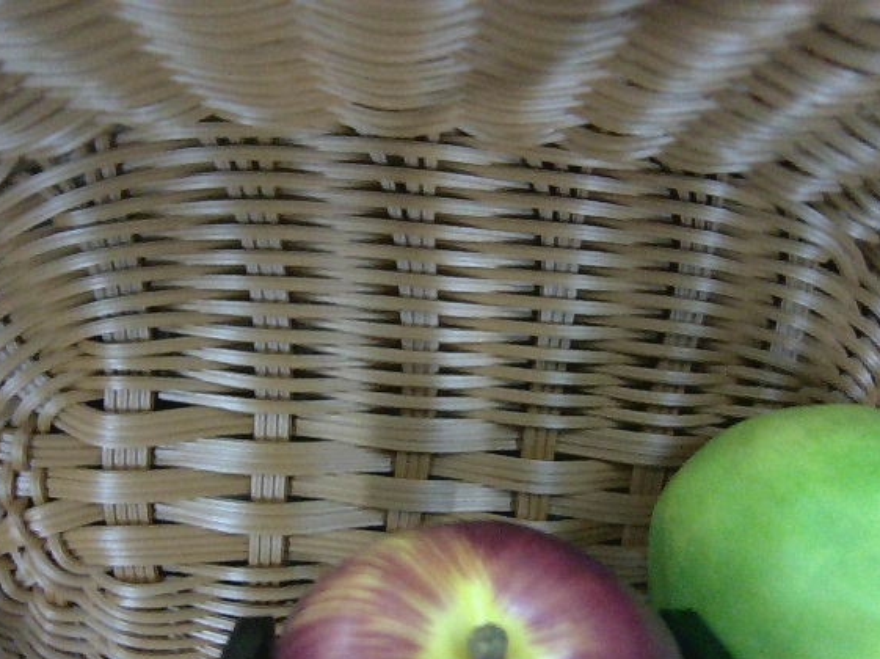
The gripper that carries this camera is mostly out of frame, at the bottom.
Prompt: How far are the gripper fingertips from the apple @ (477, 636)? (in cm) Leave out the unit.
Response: 4

